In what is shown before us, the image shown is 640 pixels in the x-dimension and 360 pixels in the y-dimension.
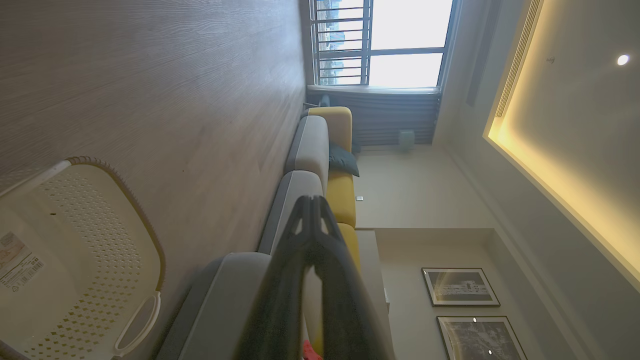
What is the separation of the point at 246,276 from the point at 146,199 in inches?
13.90

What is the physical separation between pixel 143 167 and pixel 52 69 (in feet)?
0.888

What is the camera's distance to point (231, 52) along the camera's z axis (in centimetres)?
114.7

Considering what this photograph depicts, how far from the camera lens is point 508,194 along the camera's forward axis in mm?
2746

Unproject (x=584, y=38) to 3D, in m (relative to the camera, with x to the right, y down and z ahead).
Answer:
(2.542, -1.268, 2.146)

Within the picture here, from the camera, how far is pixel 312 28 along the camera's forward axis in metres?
3.330

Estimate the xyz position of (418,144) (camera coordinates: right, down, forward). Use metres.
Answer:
(1.614, -0.448, 3.899)

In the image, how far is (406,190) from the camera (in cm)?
300.3

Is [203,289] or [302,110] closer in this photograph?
[203,289]

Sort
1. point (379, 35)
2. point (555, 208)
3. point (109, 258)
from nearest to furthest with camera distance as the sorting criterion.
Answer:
1. point (109, 258)
2. point (555, 208)
3. point (379, 35)

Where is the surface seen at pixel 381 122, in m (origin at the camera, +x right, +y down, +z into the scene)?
(0.984, -0.759, 3.737)

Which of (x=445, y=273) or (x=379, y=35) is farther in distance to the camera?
(x=379, y=35)

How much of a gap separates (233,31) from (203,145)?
0.647 metres

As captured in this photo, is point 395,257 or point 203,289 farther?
point 395,257

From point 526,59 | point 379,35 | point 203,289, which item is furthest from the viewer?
point 379,35

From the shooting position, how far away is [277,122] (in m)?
1.949

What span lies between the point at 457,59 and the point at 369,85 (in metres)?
1.352

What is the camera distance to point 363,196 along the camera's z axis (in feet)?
9.772

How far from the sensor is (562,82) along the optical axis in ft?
7.843

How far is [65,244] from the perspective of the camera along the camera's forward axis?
416mm

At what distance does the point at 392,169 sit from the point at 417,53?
2.063 meters

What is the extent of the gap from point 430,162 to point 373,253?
6.174ft

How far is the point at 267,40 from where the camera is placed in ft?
5.641
